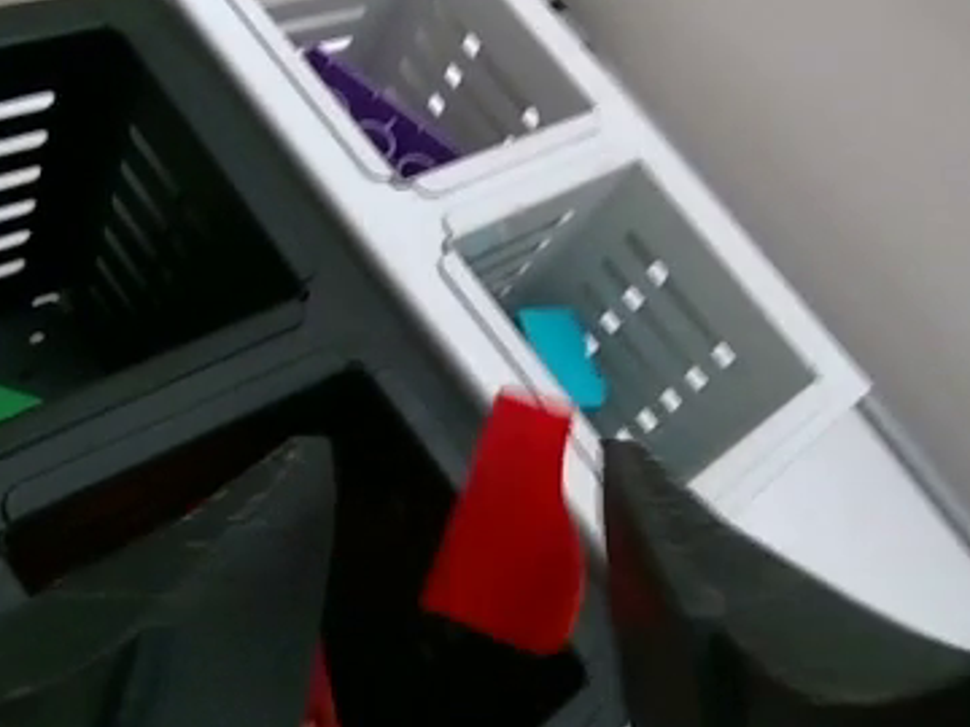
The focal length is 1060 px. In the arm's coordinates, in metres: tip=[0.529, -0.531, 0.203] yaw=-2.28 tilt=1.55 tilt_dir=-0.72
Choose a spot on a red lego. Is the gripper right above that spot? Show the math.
Red lego: pixel (502, 523)
Going straight down, the gripper lands at: (348, 585)
Gap right in the image ≈ 0.010 m
Gap up in the image ≈ -0.005 m (measured parallel to the ground, though from here the point appears above the landing spot)
Image right, in the arm's axes = (cos(yaw), sin(yaw)) = (cos(-2.28), sin(-2.28)) = (-0.651, -0.759)
Image up, in the arm's axes = (-sin(yaw), cos(yaw)) = (0.759, -0.651)
Move = gap right × image right + gap up × image up = 0.010 × (-0.651, -0.759) + (-0.005) × (0.759, -0.651) = (-0.010, -0.004) m
Target = tip + move = (0.529, -0.531) + (-0.010, -0.004) = (0.519, -0.535) m
Distance to move = √((-0.010)² + (-0.004)²) = 0.011 m
Lined up (within 0.02 m)? 0.011 < 0.02, so yes
